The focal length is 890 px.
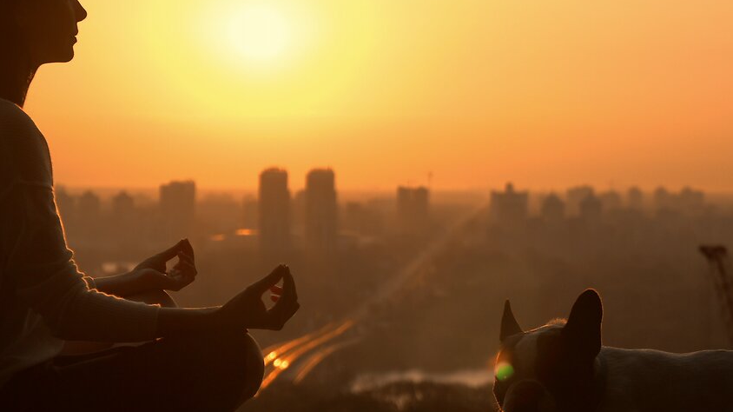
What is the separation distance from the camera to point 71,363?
3658mm

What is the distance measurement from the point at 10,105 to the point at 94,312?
867mm

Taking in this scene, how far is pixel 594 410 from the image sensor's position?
389 cm

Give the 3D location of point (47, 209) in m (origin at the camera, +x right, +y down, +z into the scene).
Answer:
(-1.19, 0.01, 3.38)

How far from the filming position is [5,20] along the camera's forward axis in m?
3.59

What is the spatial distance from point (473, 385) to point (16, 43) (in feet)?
222

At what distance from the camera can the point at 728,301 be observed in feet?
249

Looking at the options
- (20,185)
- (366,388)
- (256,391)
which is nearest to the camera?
(20,185)

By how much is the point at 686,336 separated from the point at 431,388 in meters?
28.5

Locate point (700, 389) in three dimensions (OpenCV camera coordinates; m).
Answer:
(1.47, 0.81, 3.91)

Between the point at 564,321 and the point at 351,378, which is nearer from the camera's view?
the point at 564,321

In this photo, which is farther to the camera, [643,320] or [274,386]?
[643,320]

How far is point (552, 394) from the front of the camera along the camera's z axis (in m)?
3.80

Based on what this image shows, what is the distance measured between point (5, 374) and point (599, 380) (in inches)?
96.8

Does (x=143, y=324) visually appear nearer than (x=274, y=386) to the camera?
Yes

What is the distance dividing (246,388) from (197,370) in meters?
0.26

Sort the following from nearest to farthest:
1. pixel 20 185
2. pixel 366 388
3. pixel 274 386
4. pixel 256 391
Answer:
1. pixel 20 185
2. pixel 256 391
3. pixel 274 386
4. pixel 366 388

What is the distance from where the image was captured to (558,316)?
4.17 m

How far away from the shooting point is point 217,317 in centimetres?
354

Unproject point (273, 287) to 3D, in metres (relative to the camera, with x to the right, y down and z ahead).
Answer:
(-0.37, 0.32, 3.54)

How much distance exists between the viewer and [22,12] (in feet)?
11.9

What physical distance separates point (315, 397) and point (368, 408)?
4763 millimetres

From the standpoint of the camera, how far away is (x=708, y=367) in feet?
13.0
